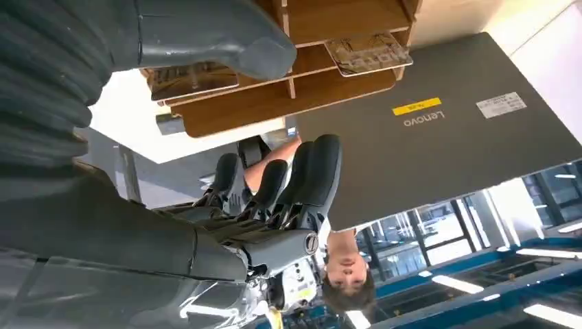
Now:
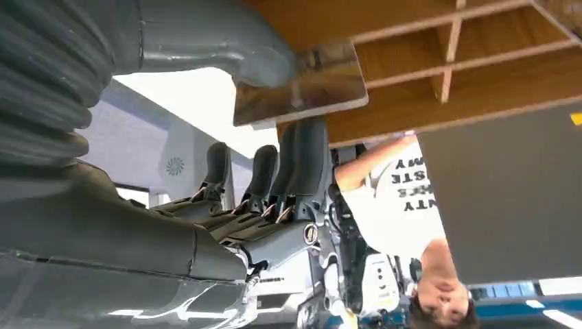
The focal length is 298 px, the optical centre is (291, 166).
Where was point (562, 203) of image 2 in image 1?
[395, 167]
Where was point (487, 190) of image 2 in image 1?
[352, 164]
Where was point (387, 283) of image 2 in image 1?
[304, 275]
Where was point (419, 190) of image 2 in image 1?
hidden
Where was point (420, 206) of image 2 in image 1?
hidden
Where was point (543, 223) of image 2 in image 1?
[386, 182]
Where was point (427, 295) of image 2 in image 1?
[334, 272]
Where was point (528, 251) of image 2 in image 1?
[377, 202]
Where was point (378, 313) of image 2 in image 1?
[299, 304]
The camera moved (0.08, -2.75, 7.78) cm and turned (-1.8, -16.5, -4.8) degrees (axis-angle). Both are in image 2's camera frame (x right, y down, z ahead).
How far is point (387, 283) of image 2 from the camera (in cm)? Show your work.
Same point in image 1: (304, 275)
Lens distortion: small
Corrected for the turn = (304, 275) rotated by (1.8, 16.5, 4.8) degrees = (383, 274)
Disparity in y = 274 - 283 = -9 px, too small to triangulate
Estimated depth ≈ 189.5 cm
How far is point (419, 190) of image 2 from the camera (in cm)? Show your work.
Same point in image 1: hidden, so can't triangulate
Estimated depth ≈ 97.2 cm
